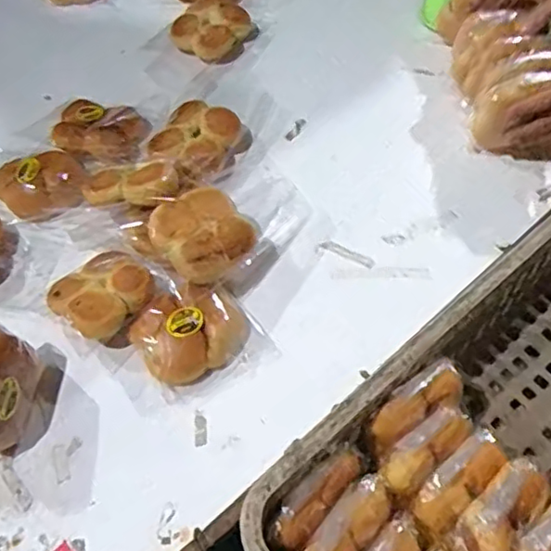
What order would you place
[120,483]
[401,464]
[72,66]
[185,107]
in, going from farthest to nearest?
[72,66] > [185,107] > [120,483] > [401,464]

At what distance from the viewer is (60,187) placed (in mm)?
761

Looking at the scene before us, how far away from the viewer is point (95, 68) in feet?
3.269

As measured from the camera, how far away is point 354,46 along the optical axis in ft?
3.053

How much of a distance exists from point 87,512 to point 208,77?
1.908 feet

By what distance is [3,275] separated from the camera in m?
0.719

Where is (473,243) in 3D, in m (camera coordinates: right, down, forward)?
(0.233, -0.040, 0.755)

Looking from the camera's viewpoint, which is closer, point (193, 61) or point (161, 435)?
point (161, 435)

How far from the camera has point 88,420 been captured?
0.644 m

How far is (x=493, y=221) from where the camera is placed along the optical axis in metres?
0.769

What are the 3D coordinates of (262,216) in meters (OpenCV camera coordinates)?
(-0.016, -0.074, 0.764)

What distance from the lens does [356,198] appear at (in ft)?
2.575

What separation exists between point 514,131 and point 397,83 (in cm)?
19.9

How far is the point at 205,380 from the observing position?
663 millimetres

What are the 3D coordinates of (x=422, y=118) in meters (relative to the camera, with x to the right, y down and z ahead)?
(0.202, -0.219, 0.861)

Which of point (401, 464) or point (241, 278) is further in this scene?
point (241, 278)

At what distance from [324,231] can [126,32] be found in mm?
507

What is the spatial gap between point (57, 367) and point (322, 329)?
291mm

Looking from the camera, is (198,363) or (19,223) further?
(19,223)

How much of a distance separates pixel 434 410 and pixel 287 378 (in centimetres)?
16.3

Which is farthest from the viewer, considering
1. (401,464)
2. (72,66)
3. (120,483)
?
(72,66)

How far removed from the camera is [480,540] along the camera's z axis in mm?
518

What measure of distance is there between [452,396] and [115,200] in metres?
0.412
